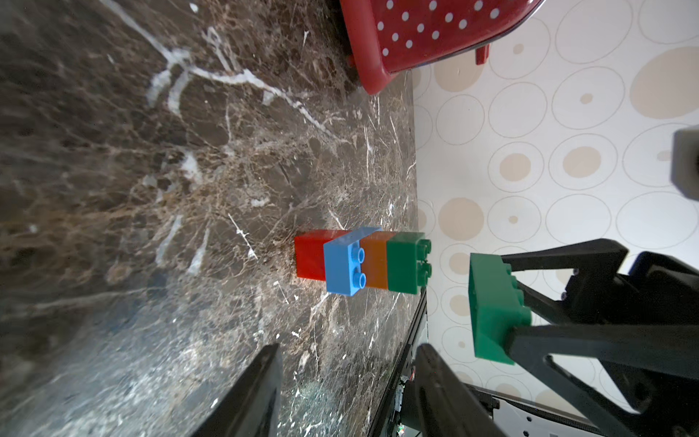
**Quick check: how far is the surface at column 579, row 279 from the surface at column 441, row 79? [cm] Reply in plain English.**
A string stretched from the surface at column 579, row 279 to the surface at column 441, row 79 would measure 54.4 centimeters.

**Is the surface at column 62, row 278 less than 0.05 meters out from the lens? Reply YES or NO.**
NO

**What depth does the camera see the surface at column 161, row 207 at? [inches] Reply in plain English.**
In camera coordinates, the surface at column 161, row 207 has a depth of 4.4 inches.

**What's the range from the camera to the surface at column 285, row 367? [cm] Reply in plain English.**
From the lens, the surface at column 285, row 367 is about 18.8 centimeters away.

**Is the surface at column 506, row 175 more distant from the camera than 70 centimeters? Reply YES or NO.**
NO

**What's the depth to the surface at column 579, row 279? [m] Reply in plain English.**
The z-distance from the camera to the surface at column 579, row 279 is 0.169 meters.

